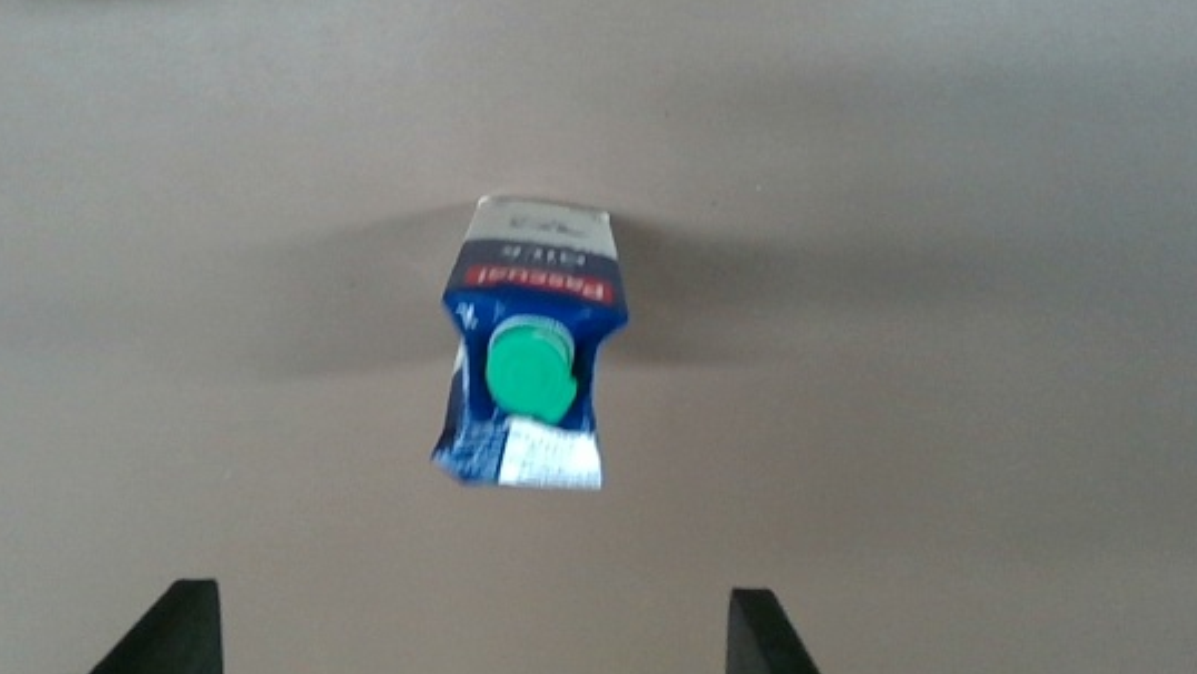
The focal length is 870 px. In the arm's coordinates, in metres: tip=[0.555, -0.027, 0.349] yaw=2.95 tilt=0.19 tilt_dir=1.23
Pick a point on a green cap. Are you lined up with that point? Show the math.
Green cap: pixel (528, 370)
Spot straight below the gripper: (512, 366)
Error right in the image ≈ 0.005 m
Error up in the image ≈ -0.001 m
Image right, in the arm's axes = (cos(yaw), sin(yaw)) = (cos(2.95), sin(2.95)) = (-0.982, 0.190)
Image up, in the arm's axes = (-sin(yaw), cos(yaw)) = (-0.190, -0.982)
Move = error right · image right + error up · image up = 0.005 · (-0.982, 0.190) + (-0.001) · (-0.190, -0.982) = (-0.005, 0.002) m
Goal = tip + move = (0.555, -0.027) + (-0.005, 0.002) = (0.550, -0.025) m
Distance to move = √((-0.005)² + 0.002²) = 0.005 m
Lined up (within 0.02 m)? 0.005 < 0.02, so yes
